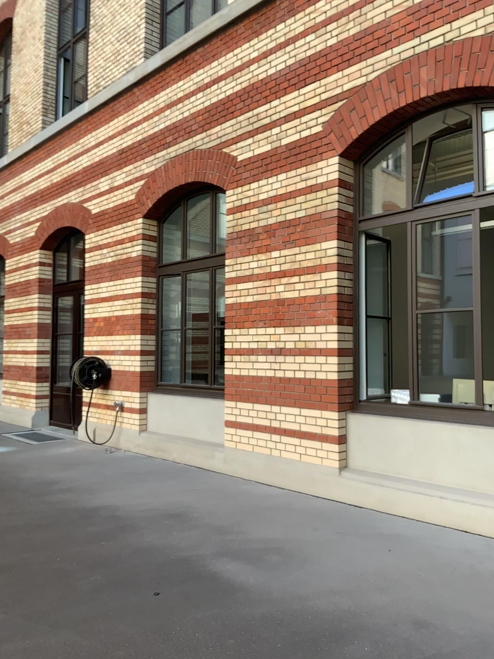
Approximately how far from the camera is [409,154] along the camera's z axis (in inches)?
196

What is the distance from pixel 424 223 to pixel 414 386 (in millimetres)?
1392

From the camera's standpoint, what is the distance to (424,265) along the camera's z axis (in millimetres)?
4727

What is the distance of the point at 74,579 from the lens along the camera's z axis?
3.32 m

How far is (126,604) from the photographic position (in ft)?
9.80

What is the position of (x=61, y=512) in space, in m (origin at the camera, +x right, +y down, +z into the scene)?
(-1.53, 1.51, 4.54)

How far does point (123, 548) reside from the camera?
3.78 metres

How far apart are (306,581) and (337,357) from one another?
7.06ft

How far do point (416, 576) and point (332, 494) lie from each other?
161 cm

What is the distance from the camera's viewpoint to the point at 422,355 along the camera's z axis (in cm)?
476

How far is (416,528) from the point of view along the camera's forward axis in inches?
162

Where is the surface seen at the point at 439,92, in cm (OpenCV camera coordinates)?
(151, -185, 437)

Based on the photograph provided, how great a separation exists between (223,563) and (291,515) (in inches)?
42.9

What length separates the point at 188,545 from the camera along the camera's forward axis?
3.83m

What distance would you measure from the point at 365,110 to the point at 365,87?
247 millimetres

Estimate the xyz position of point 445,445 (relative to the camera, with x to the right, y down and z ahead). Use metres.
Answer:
(1.56, 0.93, 4.38)

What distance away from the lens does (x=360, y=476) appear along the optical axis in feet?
15.9
